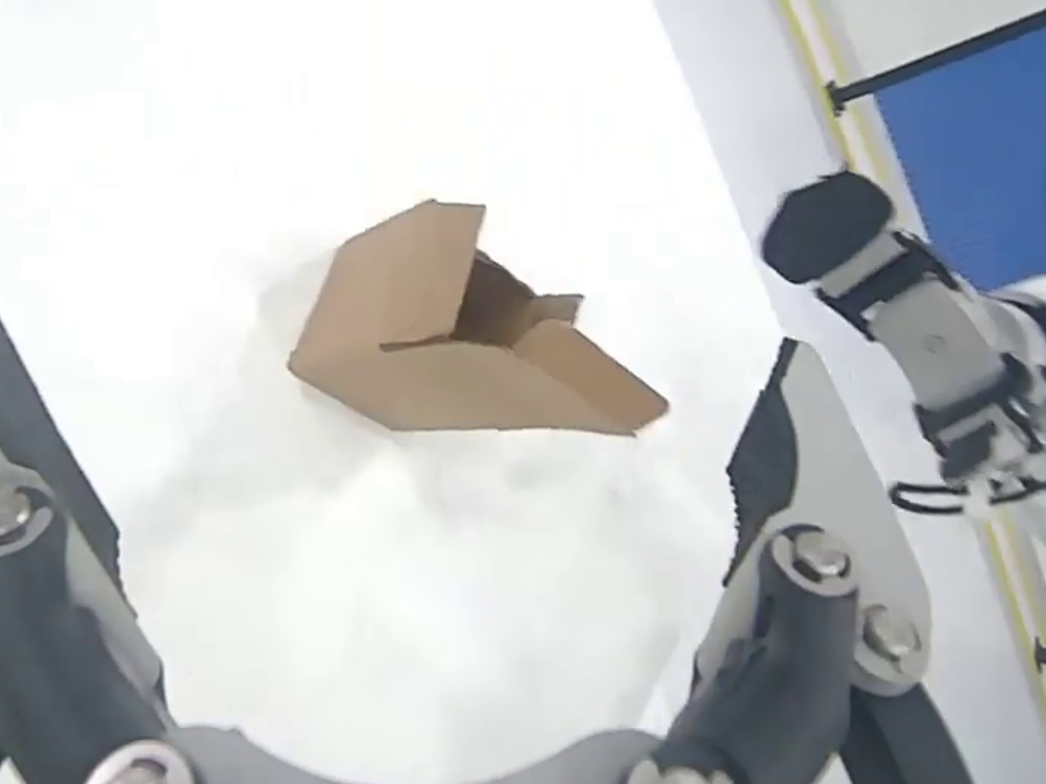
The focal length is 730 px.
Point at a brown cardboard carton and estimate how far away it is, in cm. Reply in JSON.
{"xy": [418, 335], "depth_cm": 31.0}
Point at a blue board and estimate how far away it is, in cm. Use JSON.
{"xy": [1016, 146], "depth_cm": 254.7}
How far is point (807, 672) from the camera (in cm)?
7.1
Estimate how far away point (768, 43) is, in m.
2.62
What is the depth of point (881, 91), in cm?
276.9
